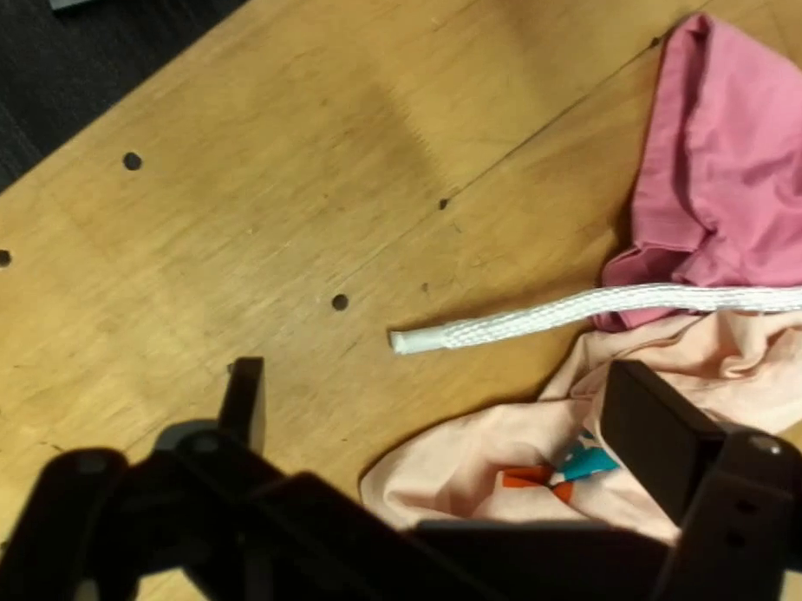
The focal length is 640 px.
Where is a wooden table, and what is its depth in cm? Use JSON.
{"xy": [280, 203], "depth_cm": 33.4}
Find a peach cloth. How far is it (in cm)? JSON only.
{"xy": [488, 448], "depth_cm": 38.1}
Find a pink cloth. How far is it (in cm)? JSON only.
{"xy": [757, 167], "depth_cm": 34.5}
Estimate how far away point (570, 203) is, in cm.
36.4
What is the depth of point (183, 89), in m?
0.312
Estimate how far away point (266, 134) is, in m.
0.324
